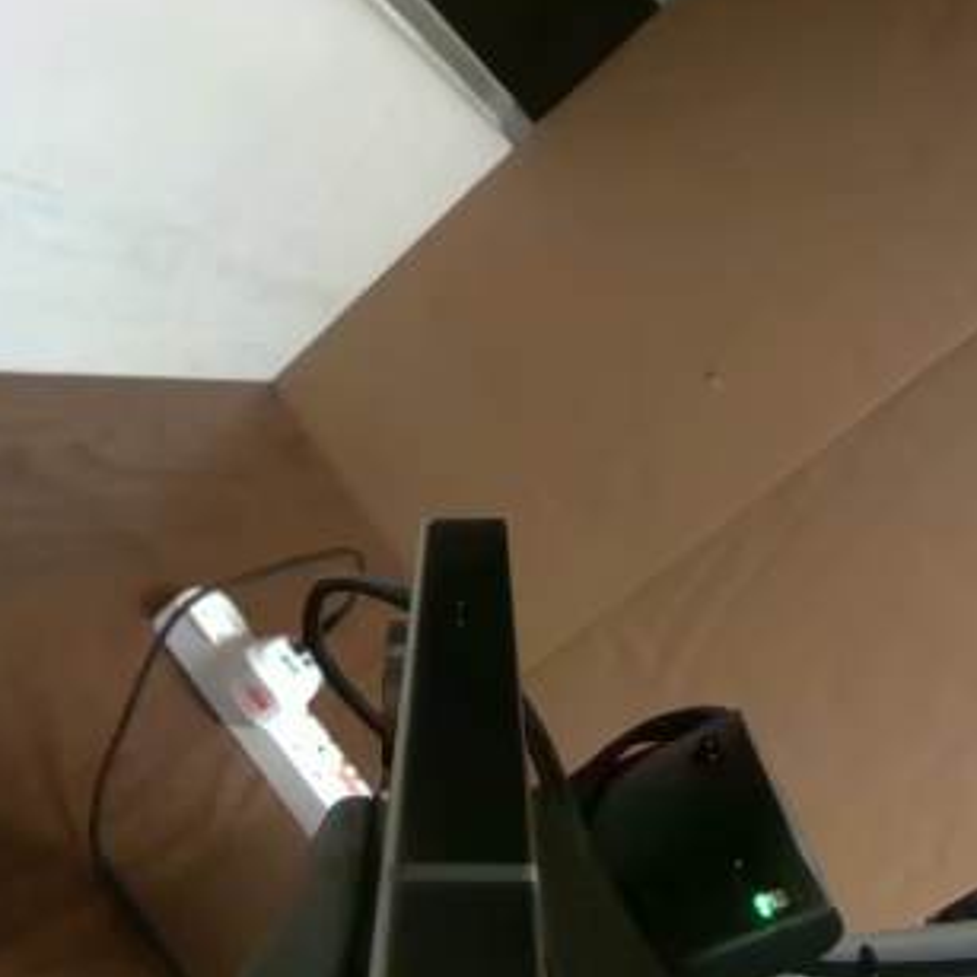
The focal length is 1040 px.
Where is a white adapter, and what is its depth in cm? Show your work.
Position in the image: (256, 676)
Edge pixels: (230, 729), (313, 664)
Size in the image = sqrt((313 - 230)^2 + (729 - 664)^2) = 105 px
Physical size: about 6.6 cm
Depth = focal length * physical size / size in the image = 1040 * 6.6 / 105 = 65.4 cm
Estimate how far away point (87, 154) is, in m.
0.595
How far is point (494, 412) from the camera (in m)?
1.037
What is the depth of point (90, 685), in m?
0.594
